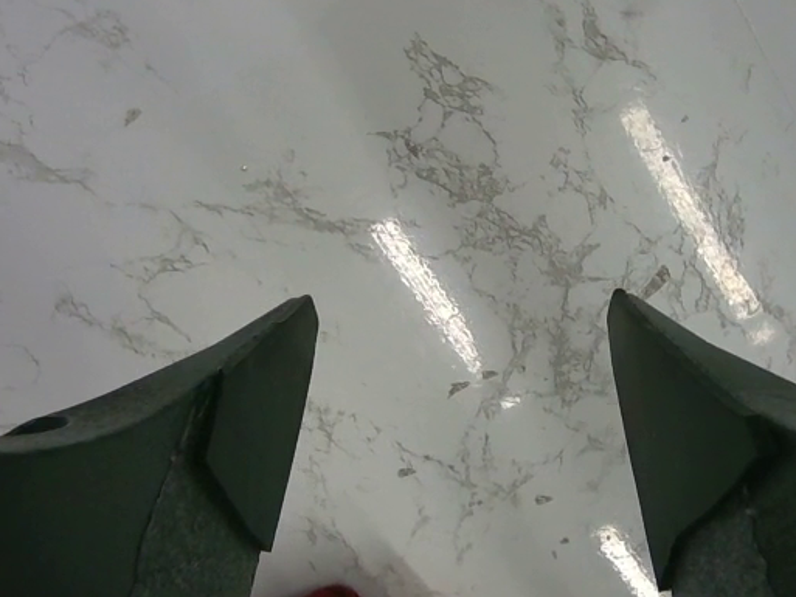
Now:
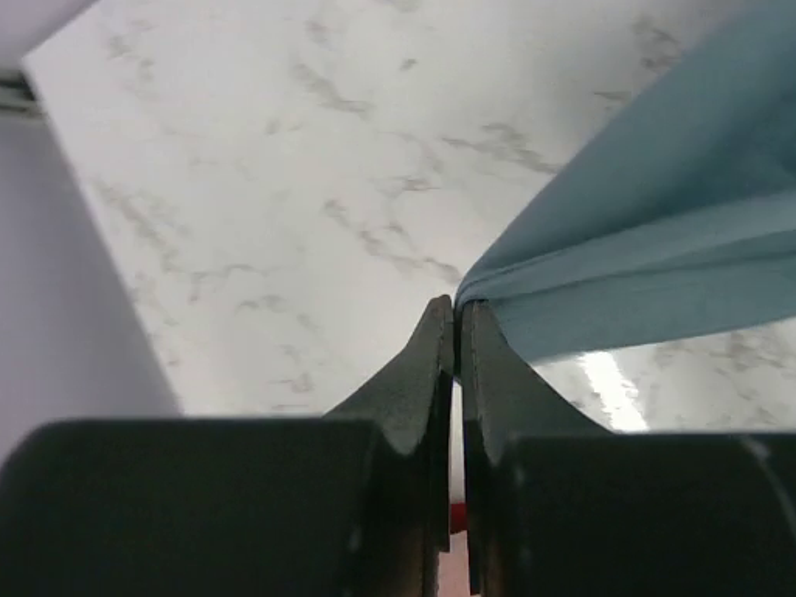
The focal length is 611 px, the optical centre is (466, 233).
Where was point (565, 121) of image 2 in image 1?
[343, 170]
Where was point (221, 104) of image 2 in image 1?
out of view
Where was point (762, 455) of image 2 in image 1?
on the gripper
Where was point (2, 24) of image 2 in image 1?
out of view
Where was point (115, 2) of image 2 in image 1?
out of view
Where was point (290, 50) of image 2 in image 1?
out of view
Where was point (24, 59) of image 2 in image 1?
out of view
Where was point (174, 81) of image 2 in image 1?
out of view
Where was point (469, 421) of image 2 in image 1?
on the gripper
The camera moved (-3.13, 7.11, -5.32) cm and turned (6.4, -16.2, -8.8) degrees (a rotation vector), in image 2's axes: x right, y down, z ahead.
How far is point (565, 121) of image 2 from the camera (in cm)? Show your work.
Same point in image 1: (343, 170)
Lens distortion: small
Corrected for the turn = (343, 170) rotated by (-6.4, 16.2, 8.8) degrees = (523, 235)
Shift in y = 235 − 121 = 114 px
Pixels from centre = 235 − 233 = 2 px
Depth = (focal length × move down − pixels from centre × move ahead) ÷ shift = (611 × 7.11 − 2 × (-5.32)) ÷ 114 = (4344.21 − (-10.64)) ÷ 114 = 4354.85 ÷ 114 = 38.2 cm
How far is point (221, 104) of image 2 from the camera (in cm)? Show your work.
Same point in image 1: out of view, so can't triangulate
Estimated depth ≈ 44.5 cm
